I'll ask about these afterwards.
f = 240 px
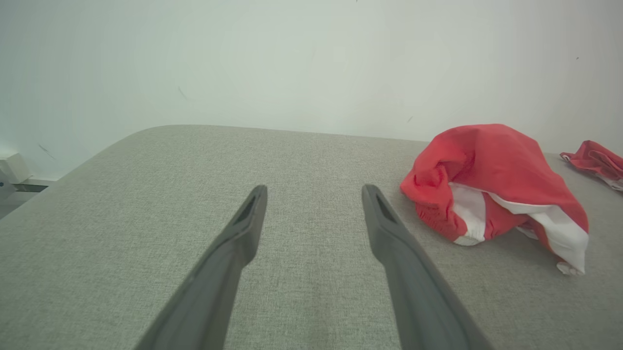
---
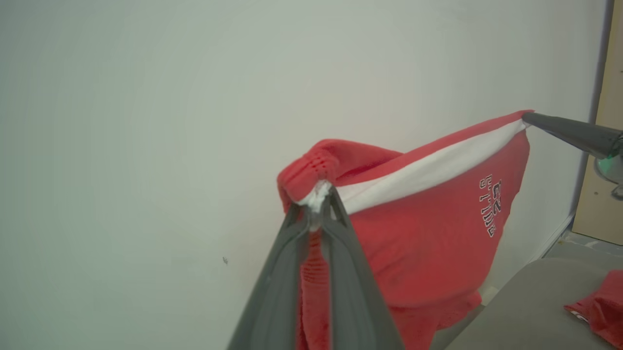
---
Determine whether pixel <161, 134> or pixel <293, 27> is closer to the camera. pixel <161, 134>
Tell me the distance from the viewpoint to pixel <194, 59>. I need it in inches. 9.0
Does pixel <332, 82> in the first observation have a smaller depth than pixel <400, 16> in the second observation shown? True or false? false
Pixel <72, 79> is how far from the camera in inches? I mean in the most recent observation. 7.3
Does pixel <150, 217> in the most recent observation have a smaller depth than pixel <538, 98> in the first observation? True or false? true
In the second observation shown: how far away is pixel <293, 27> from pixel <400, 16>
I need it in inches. 7.1
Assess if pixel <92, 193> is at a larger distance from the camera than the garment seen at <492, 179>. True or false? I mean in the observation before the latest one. true
